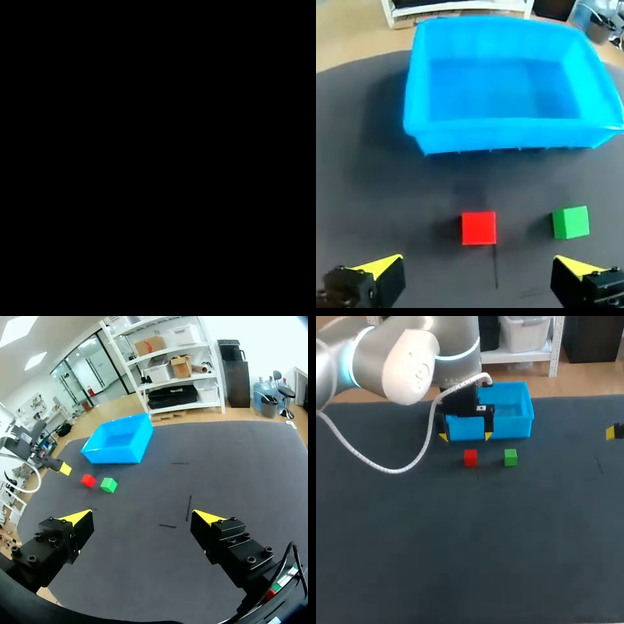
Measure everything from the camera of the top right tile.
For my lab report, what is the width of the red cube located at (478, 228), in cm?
About 3.2 cm across.
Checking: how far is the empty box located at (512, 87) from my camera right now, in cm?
24.8 cm, roughly.
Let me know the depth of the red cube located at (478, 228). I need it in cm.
18.3 cm or so.
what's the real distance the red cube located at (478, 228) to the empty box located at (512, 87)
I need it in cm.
18.6 cm or so.
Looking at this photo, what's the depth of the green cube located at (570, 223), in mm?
About 185 mm.
